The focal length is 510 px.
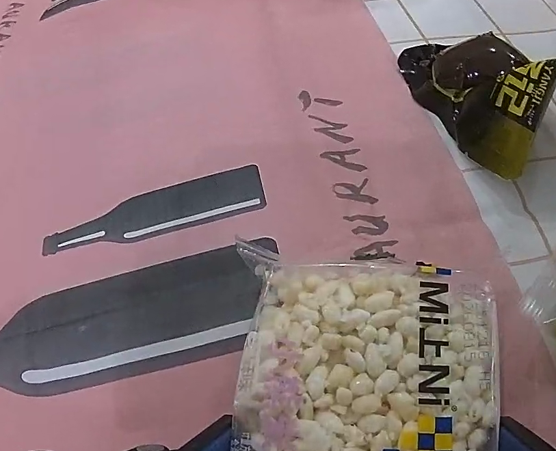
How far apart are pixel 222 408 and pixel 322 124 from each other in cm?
13.0

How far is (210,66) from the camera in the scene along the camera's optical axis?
0.846ft

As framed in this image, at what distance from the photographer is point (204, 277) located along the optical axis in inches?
7.42

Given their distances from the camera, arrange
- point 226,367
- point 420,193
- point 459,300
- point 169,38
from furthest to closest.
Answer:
point 169,38 → point 420,193 → point 226,367 → point 459,300

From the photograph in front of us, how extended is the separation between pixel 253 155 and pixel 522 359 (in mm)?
136

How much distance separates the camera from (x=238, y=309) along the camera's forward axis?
0.179m

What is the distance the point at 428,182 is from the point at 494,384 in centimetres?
9.9

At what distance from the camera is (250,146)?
22.2cm

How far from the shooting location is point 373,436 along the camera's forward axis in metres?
0.121

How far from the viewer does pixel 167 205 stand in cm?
20.9

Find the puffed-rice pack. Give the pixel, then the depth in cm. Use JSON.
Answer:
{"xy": [355, 389], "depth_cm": 12.8}

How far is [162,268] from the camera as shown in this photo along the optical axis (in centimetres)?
19.2

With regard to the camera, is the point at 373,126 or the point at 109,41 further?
the point at 109,41

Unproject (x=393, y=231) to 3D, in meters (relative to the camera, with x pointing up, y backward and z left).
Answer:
(-0.002, -0.191, -0.044)

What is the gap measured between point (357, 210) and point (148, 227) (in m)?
0.084

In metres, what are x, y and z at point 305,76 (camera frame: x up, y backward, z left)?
(0.074, -0.246, -0.012)

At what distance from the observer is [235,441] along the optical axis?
0.414ft

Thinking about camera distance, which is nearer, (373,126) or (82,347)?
(82,347)
